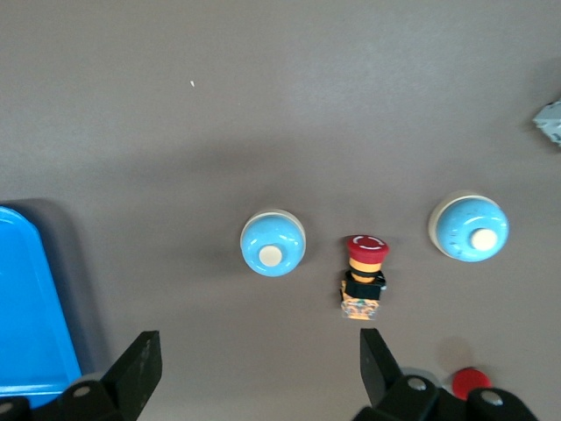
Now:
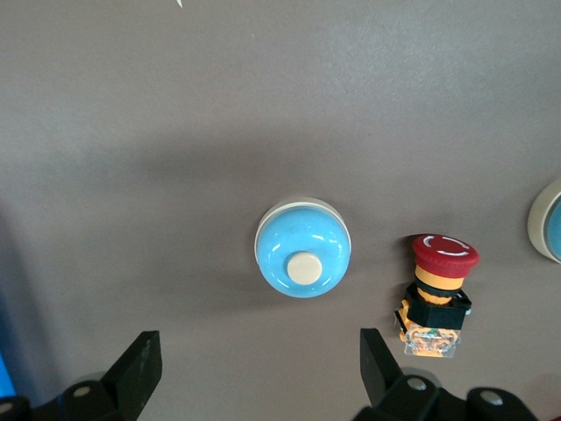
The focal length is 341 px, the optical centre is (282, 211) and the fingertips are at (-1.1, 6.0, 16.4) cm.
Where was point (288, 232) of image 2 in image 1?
[262, 232]
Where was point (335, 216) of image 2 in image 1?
[294, 222]
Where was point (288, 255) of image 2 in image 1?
[261, 247]
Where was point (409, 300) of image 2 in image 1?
[346, 280]
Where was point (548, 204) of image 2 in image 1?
[438, 214]
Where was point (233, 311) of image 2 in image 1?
[224, 285]
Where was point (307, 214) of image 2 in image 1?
[275, 221]
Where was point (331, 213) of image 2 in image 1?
[292, 221]
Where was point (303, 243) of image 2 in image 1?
[272, 239]
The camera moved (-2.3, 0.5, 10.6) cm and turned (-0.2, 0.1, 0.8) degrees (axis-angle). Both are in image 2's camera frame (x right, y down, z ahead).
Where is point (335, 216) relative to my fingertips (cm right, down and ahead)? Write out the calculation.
Same point in image 1: (294, 222)
Lens distortion: small
With the camera's turn undone = (294, 222) rotated by (0.2, -0.1, -0.8) degrees = (294, 221)
Parallax in x = 294 - 335 = -41 px
Pixels from centre = 294 - 282 = 12 px
Depth = (focal length · move right - pixels from centre · move ahead) / parallax = (341 · (-2.3) - 12 · 10.6) / (-41) = (-784.3 - 127.2) / (-41) = -911.5 / (-41) = 22.2 cm
Right of the camera = (x - centre x) · depth / focal length = (335 - 282) · 22.2 / 341 = 3.5 cm
Down from the camera = (y - centre y) · depth / focal length = (216 - 211) · 22.2 / 341 = 0.3 cm
Offset = (right, down, depth) - fingertips = (3.5, 0.3, 22.2) - (-1.1, 6.0, 16.4) = (4.6, -5.7, 5.8) cm
Would the fingertips close on that exact spot? no
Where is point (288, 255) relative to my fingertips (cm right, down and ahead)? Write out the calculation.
Same point in image 1: (261, 247)
Lens distortion: small
With the camera's turn undone = (261, 247) rotated by (0.2, -0.1, -0.8) degrees = (261, 246)
Parallax in x = 261 - 288 = -27 px
Pixels from centre = 261 - 282 = -21 px
Depth = (focal length · move right - pixels from centre · move ahead) / parallax = (341 · (-2.3) - (-21) · 10.6) / (-27) = (-784.3 - (-222.6)) / (-27) = -561.7 / (-27) = 20.8 cm
Right of the camera = (x - centre x) · depth / focal length = (288 - 282) · 20.8 / 341 = 0.4 cm
Down from the camera = (y - centre y) · depth / focal length = (255 - 211) · 20.8 / 341 = 2.7 cm
Offset = (right, down, depth) - fingertips = (0.4, 2.7, 20.8) - (-1.1, 6.0, 16.4) = (1.5, -3.3, 4.4) cm
Would the fingertips close on that exact spot? no
